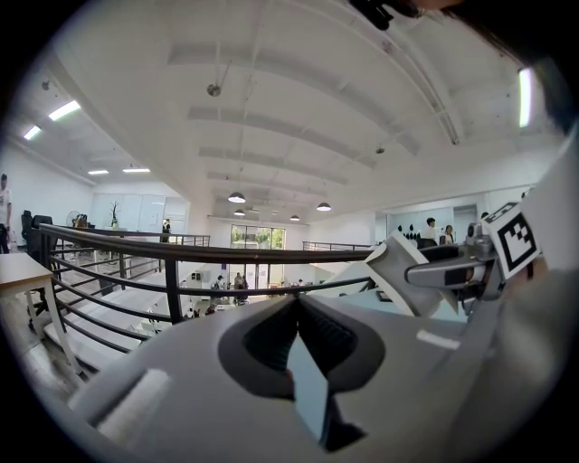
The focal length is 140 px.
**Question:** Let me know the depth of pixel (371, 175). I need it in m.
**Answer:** 4.56

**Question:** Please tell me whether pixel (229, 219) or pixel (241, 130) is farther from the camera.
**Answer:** pixel (229, 219)

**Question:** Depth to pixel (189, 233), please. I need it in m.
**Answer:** 4.23

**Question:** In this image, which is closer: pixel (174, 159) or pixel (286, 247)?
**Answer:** pixel (174, 159)

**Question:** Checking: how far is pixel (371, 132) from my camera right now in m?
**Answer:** 2.65

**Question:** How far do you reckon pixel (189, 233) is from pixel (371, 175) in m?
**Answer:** 7.07

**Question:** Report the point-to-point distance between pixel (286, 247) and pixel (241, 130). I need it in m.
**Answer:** 5.11

